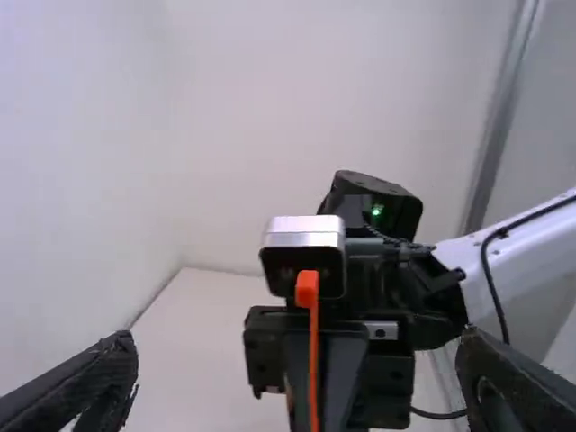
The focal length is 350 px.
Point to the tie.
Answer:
(313, 352)

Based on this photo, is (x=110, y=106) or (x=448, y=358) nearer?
(x=110, y=106)

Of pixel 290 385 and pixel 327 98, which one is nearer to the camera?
pixel 290 385

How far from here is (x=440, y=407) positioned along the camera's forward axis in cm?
64.8

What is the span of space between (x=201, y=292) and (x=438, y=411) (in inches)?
24.26

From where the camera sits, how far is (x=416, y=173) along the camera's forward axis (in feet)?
2.937

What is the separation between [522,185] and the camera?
84.2cm

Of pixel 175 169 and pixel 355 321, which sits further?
pixel 175 169

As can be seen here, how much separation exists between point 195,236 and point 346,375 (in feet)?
2.985

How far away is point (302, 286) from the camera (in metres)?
0.164

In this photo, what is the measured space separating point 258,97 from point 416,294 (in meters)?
0.724

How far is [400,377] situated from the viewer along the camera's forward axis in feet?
0.691

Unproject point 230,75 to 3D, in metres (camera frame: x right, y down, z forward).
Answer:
(-0.161, -0.357, 0.866)

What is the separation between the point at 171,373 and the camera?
2.211ft

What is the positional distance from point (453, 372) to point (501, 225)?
1.649ft

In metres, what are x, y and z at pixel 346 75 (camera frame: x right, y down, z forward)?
(0.122, -0.345, 0.838)

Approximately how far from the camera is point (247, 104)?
886mm

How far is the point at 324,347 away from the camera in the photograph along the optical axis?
185 millimetres
